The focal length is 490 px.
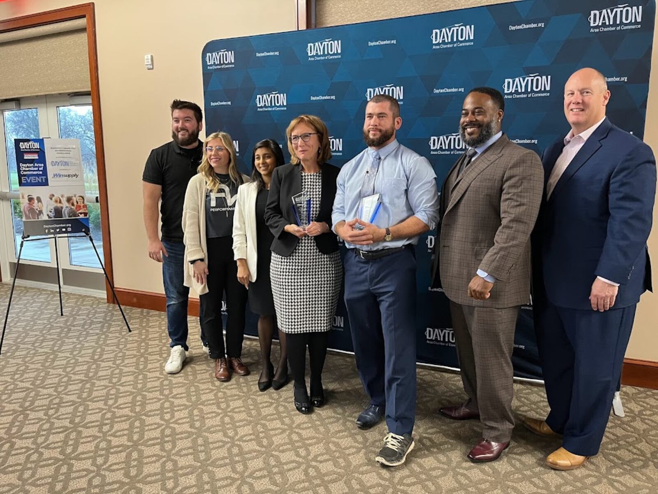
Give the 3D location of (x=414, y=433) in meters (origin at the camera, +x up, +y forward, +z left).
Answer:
(-0.95, 2.49, -0.44)

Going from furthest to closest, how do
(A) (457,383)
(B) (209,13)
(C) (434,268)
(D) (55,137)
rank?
(D) (55,137)
(B) (209,13)
(A) (457,383)
(C) (434,268)

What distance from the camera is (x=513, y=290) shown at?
2109 mm

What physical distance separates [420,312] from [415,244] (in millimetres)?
926

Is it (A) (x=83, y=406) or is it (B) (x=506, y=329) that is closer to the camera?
(B) (x=506, y=329)

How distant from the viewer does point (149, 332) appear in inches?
156

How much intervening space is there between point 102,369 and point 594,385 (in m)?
2.89

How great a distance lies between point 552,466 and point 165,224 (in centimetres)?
263

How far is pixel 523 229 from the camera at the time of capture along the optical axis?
198 centimetres

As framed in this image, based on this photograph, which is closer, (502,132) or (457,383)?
(502,132)

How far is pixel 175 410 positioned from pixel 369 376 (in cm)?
111

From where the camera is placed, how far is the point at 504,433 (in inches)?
88.4

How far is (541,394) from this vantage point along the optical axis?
2.88 meters

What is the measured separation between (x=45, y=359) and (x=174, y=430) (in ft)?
5.04

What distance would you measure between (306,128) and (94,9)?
305 centimetres

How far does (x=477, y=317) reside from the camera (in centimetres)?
216

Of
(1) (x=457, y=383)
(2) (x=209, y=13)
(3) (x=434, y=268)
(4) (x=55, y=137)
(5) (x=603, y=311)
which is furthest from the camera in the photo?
(4) (x=55, y=137)

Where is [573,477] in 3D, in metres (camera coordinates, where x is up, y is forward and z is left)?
(-0.99, 2.12, -1.06)

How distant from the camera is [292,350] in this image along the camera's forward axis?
2.70m

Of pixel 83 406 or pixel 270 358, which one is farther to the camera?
pixel 270 358

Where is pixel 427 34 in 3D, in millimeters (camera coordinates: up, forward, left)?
(1255, 2900, -586)

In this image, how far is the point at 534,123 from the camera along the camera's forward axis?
9.07 ft

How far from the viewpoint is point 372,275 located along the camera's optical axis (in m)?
2.31
